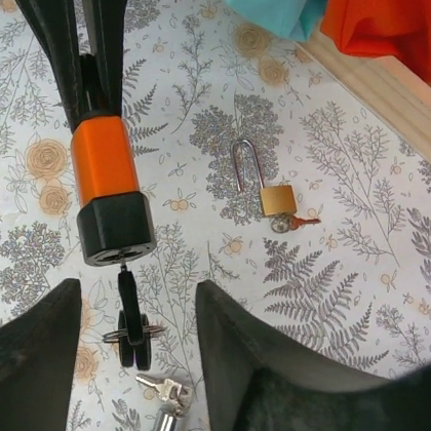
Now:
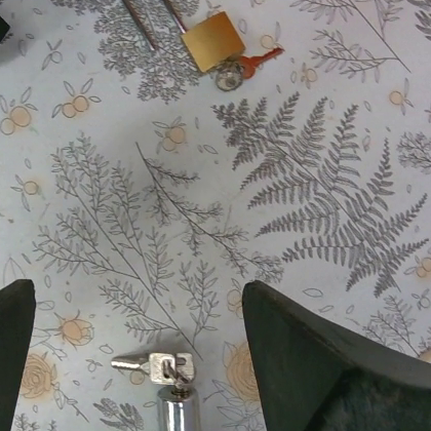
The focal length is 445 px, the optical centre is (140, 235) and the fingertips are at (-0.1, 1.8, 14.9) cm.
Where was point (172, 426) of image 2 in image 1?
out of view
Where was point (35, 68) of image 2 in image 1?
[164, 173]
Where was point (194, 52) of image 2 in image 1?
[264, 201]
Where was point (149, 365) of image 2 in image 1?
[162, 386]
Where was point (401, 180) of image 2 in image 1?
[374, 334]
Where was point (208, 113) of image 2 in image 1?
[260, 241]
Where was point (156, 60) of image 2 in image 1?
[239, 197]
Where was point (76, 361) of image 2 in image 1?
[113, 365]
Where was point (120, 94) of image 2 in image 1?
[209, 209]
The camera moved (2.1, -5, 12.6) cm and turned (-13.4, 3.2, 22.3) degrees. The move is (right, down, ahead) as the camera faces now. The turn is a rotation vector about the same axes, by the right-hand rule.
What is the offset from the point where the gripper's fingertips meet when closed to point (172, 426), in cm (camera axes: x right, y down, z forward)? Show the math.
Match in image 1: out of view, so can't triangulate
Depth ~ 25.2 cm
Right of the camera = (x - centre x) * depth / focal length = (172 - 140) * 25.2 / 445 = 1.8 cm
Down from the camera = (y - centre y) * depth / focal length = (426 - 235) * 25.2 / 445 = 10.8 cm
From the fingertips = (right, down, depth) - fingertips = (1.8, 10.8, 25.2) - (-0.1, 1.8, 14.9) = (1.9, 9.0, 10.3) cm
Would the fingertips close on that exact spot? no
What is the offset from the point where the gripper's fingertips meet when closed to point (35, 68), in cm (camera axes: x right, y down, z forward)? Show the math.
Match in image 1: (164, 173)
Lens distortion: small
Corrected for the turn = (164, 173) rotated by (13.4, -3.2, -22.3) degrees = (92, 64)
Parallax in x = 92 - 35 = 57 px
Pixels from centre = 92 - 140 = -48 px
Depth = (focal length * move right - pixels from centre * move ahead) / parallax = (445 * 2.1 - (-48) * 12.6) / 57 = (934.5 - (-604.8)) / 57 = 1539.3 / 57 = 27.0 cm
Right of the camera = (x - centre x) * depth / focal length = (35 - 140) * 27.0 / 445 = -6.4 cm
Down from the camera = (y - centre y) * depth / focal length = (68 - 235) * 27.0 / 445 = -10.1 cm
From the fingertips = (right, down, depth) - fingertips = (-6.4, -10.1, 27.0) - (-0.1, 1.8, 14.9) = (-6.3, -11.9, 12.1) cm
Would the fingertips close on that exact spot? no
